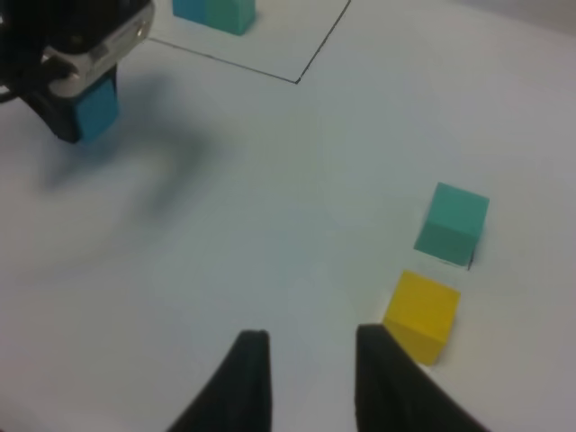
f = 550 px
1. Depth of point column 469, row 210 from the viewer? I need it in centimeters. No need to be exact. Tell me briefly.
Somewhere near 41 centimeters.
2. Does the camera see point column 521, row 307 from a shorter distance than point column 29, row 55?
No
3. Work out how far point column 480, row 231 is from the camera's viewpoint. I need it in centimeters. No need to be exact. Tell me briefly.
I'd say 40 centimeters.
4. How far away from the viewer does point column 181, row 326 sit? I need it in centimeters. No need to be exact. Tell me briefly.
Roughly 38 centimeters from the viewpoint.
